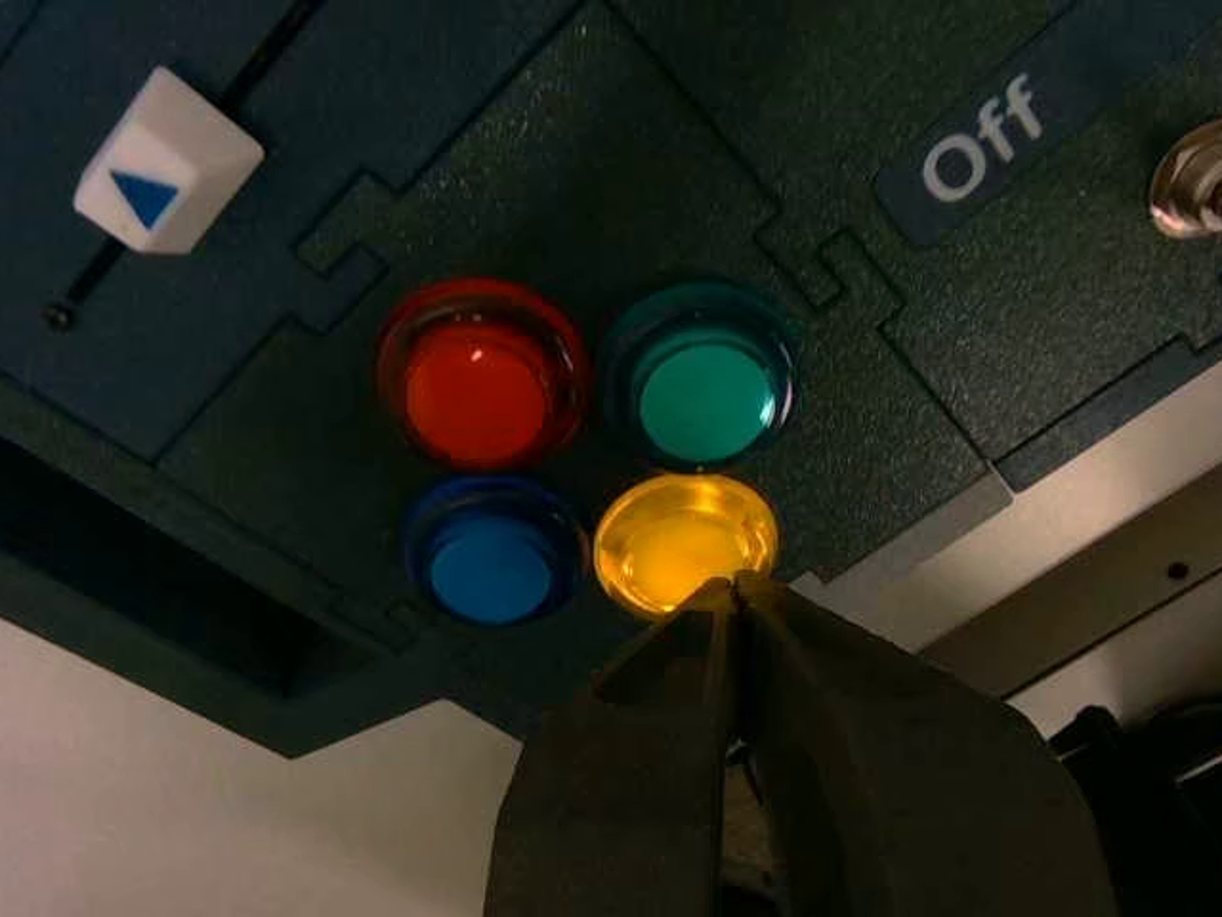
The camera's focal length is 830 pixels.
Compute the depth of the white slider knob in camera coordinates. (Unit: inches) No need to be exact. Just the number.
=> 4
